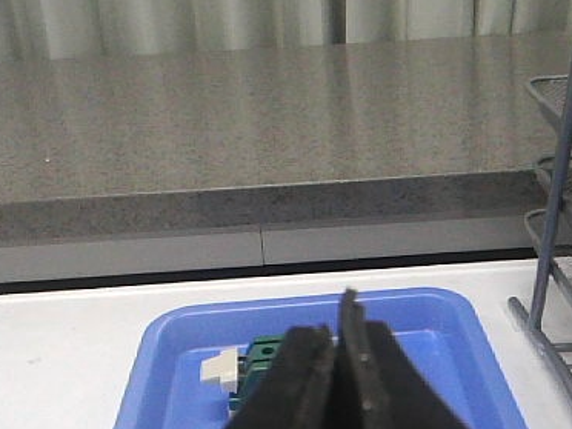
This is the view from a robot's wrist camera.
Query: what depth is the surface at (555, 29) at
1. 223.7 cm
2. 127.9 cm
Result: 2. 127.9 cm
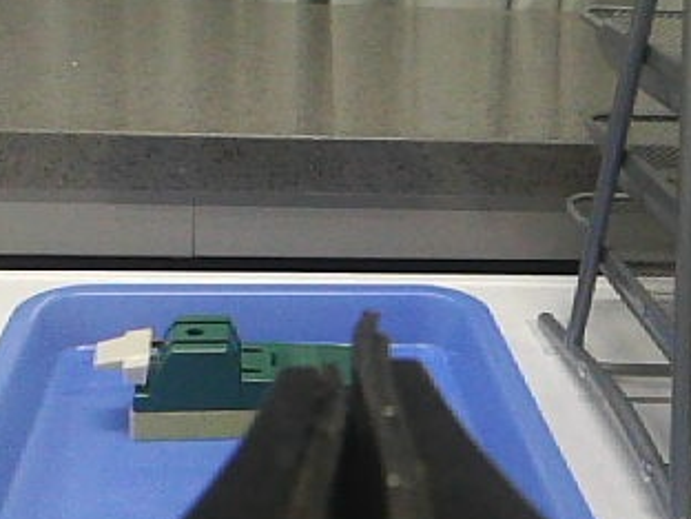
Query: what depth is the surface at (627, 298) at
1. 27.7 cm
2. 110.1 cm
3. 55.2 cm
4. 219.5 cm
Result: 3. 55.2 cm
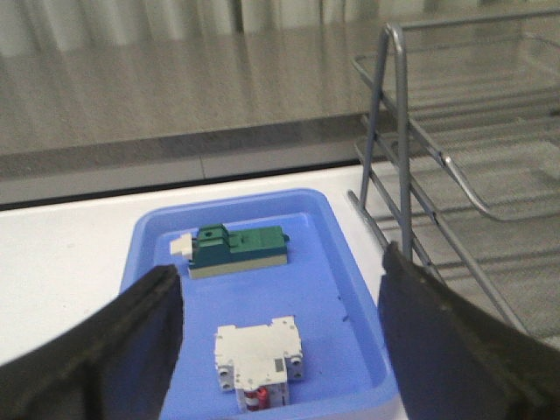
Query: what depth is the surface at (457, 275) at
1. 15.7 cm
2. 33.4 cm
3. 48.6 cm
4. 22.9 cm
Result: 3. 48.6 cm
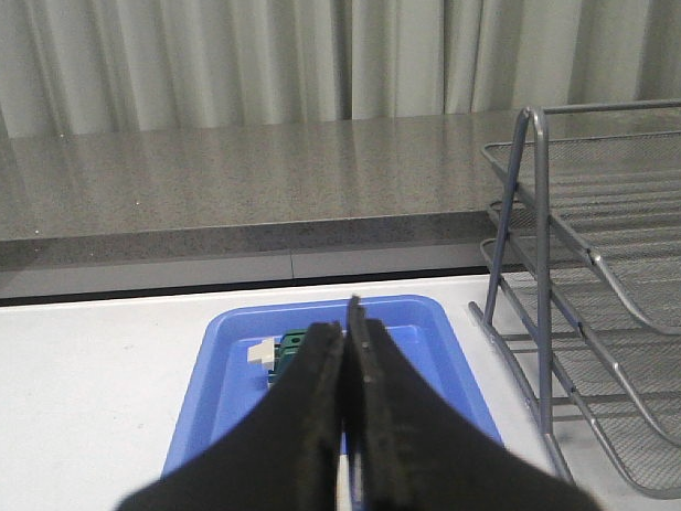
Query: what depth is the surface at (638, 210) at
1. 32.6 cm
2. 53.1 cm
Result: 2. 53.1 cm
